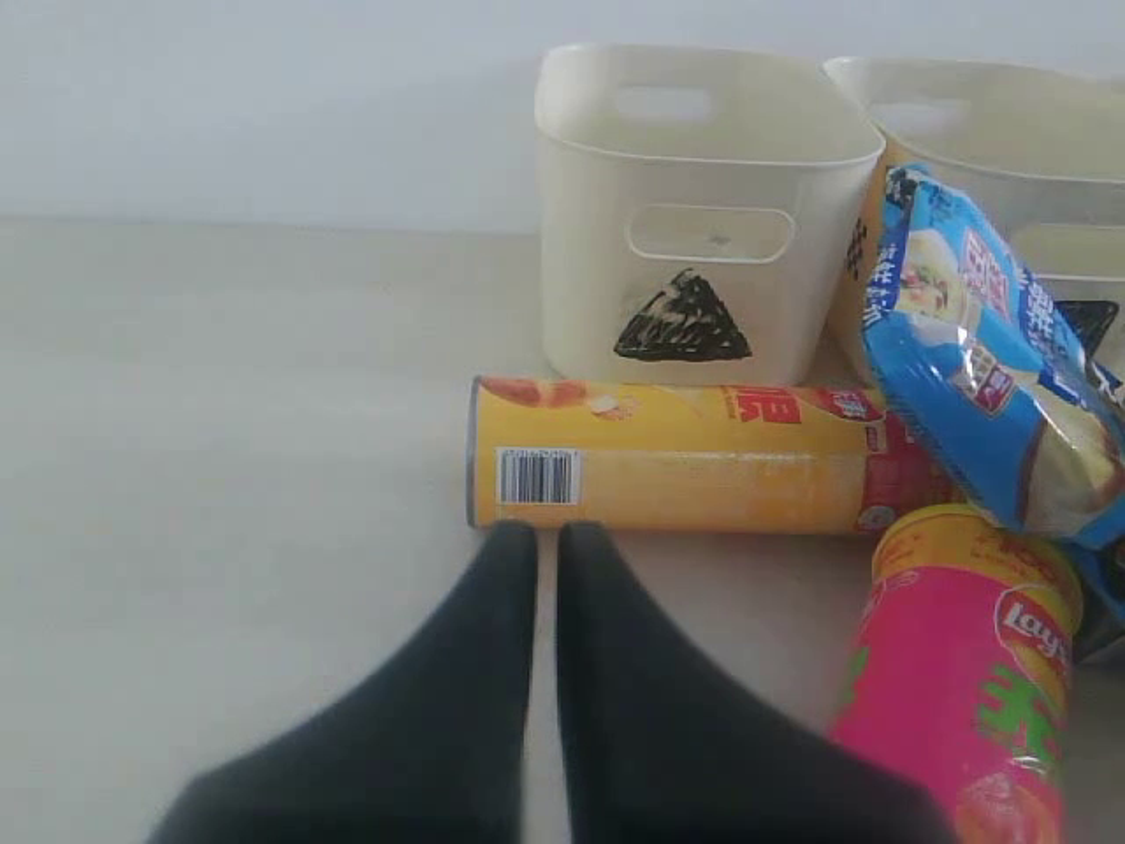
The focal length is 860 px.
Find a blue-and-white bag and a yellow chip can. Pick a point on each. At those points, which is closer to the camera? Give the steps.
Blue-and-white bag: pixel (985, 352), depth ≈ 26.2 cm
Yellow chip can: pixel (686, 458), depth ≈ 33.8 cm
Comparison: 26.2 < 33.8
Closer to the camera: blue-and-white bag
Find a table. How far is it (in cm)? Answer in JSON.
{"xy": [229, 440], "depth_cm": 43.7}
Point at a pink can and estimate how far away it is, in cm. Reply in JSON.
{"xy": [958, 669], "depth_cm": 24.9}
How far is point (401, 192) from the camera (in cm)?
65.6
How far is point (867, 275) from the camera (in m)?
0.494
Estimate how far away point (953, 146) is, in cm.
63.9
